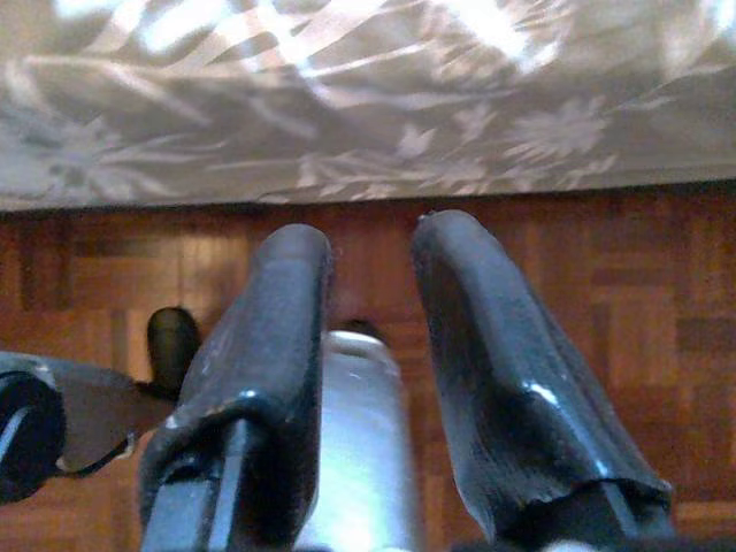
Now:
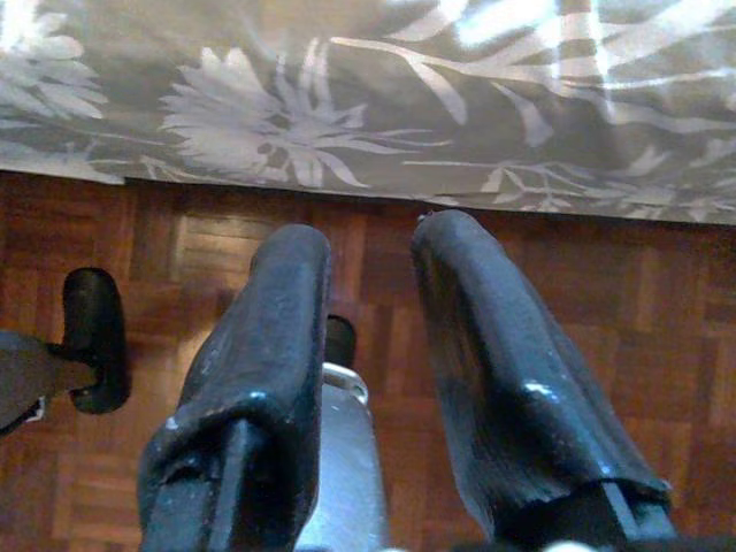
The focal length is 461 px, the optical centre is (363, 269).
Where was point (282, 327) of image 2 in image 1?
on the gripper
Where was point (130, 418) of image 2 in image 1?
hidden
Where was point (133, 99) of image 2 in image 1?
out of view
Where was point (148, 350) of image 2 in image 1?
hidden
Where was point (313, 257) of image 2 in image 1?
on the gripper
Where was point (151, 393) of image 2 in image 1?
hidden
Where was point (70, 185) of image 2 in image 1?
out of view
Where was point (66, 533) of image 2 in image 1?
out of view
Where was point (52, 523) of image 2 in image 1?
out of view
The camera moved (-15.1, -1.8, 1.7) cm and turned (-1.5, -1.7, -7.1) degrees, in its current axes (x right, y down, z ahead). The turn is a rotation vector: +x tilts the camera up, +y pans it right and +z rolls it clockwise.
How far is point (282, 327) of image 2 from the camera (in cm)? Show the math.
Same point in image 1: it moves with the camera, so can't triangulate
Depth ~ 6.2 cm
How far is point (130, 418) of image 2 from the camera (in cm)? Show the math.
Same point in image 1: hidden, so can't triangulate
Depth ~ 68.4 cm
